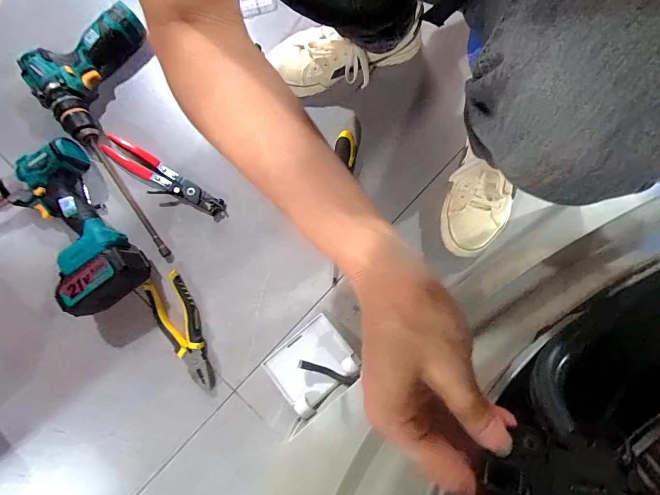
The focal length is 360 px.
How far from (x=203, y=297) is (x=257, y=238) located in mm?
123

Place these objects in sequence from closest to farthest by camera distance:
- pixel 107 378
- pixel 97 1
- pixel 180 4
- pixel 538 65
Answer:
1. pixel 538 65
2. pixel 180 4
3. pixel 107 378
4. pixel 97 1

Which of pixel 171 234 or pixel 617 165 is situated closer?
pixel 617 165

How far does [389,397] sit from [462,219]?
39.6 centimetres

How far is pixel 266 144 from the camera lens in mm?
227

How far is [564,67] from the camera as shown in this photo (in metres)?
0.165

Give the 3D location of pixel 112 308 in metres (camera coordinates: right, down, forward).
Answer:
(-0.308, 0.086, 0.508)

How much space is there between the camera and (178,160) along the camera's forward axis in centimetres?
57.9

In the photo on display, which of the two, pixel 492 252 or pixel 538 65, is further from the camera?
pixel 492 252

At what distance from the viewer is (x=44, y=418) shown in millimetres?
519

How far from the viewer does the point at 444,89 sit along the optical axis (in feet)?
1.932

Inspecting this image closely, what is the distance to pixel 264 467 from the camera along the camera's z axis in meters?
0.512

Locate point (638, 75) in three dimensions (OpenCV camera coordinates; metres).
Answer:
(0.134, -0.075, 0.156)

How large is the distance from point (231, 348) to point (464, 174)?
42.5 cm

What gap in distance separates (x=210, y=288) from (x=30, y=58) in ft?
1.234

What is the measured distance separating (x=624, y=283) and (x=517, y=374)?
0.104 metres

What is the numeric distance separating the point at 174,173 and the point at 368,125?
313 millimetres

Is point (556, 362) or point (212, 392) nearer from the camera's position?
point (556, 362)

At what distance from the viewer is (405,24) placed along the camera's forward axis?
47.9 cm

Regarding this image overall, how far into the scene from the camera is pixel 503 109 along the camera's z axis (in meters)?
0.203

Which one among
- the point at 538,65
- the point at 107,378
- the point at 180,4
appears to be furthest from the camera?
the point at 107,378

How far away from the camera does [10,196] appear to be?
1.434ft

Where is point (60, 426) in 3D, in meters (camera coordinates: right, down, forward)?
(-0.359, 0.238, 0.478)
